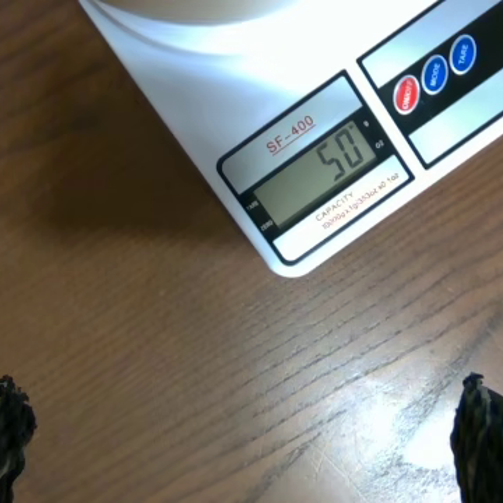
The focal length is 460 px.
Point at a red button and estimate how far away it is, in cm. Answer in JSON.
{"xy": [407, 90], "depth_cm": 19.1}
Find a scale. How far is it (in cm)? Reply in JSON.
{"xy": [327, 102], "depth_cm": 19.0}
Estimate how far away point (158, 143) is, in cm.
21.3
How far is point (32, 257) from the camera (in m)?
0.216
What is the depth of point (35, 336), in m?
0.217
